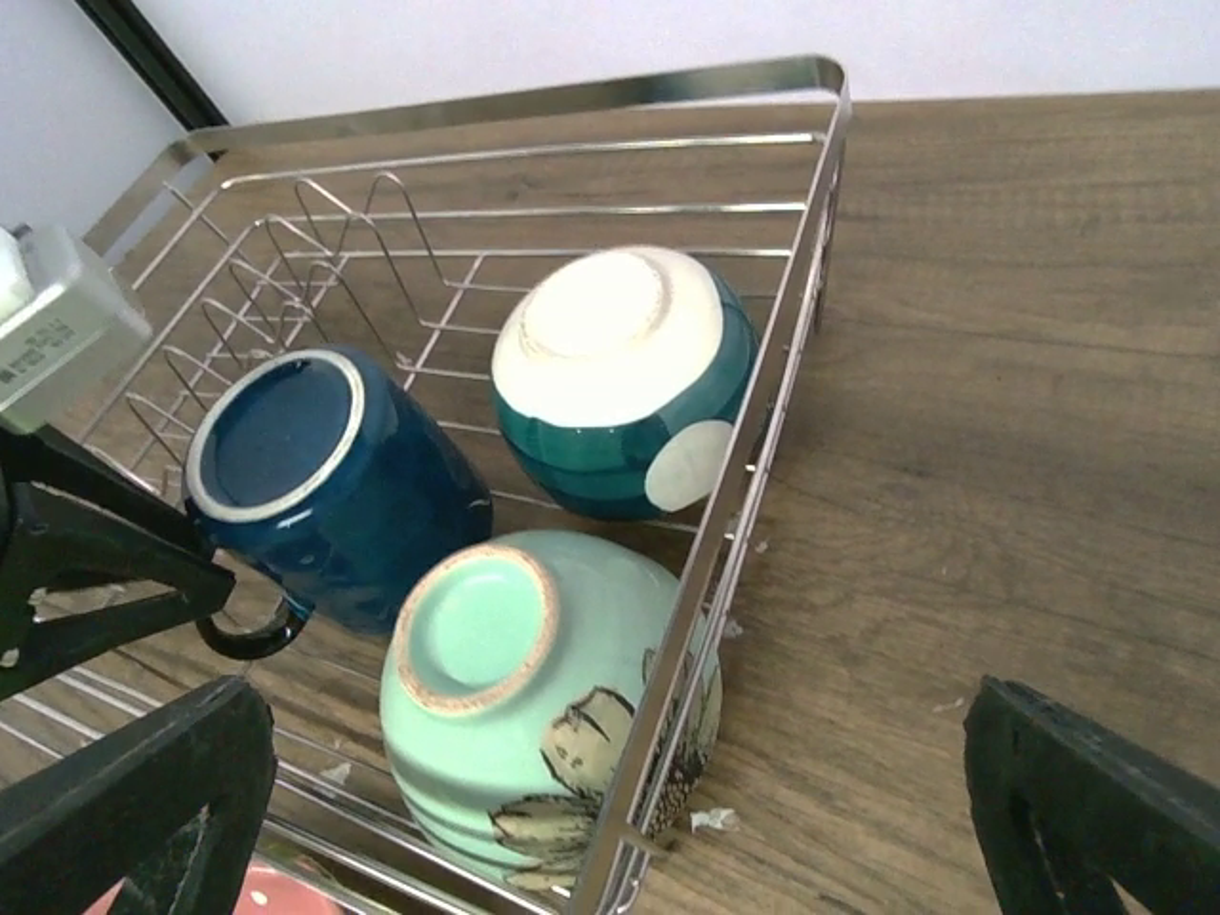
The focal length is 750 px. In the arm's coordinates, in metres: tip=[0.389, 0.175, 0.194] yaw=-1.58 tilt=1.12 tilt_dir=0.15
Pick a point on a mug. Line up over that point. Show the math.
Mug: pixel (325, 477)
Going straight down, the gripper lands at: (793, 900)
Error right in the picture: about -0.118 m
Error up in the picture: about 0.108 m
Picture right, in the arm's axes = (cos(yaw), sin(yaw)) = (cos(-1.58), sin(-1.58)) = (-0.009, -1.000)
Picture up, in the arm's axes = (-sin(yaw), cos(yaw)) = (1.000, -0.009)
Move = error right * picture right + error up * picture up = -0.118 * (-0.009, -1.000) + 0.108 * (1.000, -0.009) = (0.109, 0.117) m
Target = tip + move = (0.389, 0.175) + (0.109, 0.117) = (0.498, 0.292) m
Length of the move = sqrt(0.109^2 + 0.117^2) = 0.160 m
Already lined up (within 0.02 m)? 0.160 >= 0.02, so no
